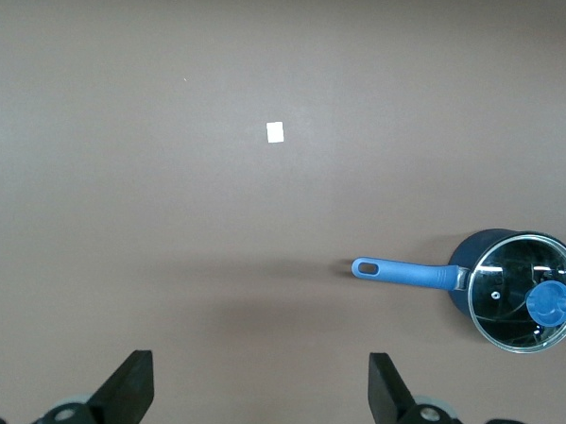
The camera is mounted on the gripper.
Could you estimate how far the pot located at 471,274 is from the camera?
51.3 cm.

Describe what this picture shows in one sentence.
A blue-handled pot with a glass lid sits at the right of a plain greyish-beige surface, with a small white square above the middle and two dark gripper fingers at the bottom edge.

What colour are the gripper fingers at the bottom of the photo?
Black

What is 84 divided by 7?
12

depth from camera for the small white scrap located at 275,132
57.7 cm.

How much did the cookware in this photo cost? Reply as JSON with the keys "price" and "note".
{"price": null, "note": "The price can't be told from the photo."}

